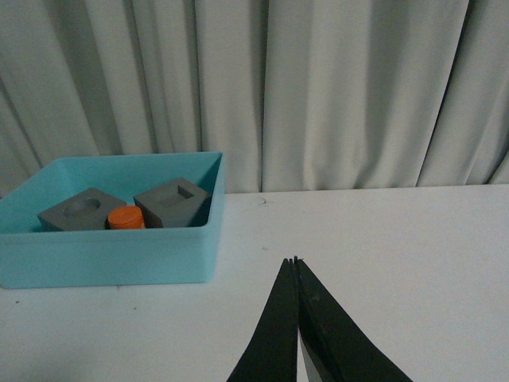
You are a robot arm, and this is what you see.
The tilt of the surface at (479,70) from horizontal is 86 degrees.
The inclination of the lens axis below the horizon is 31 degrees.
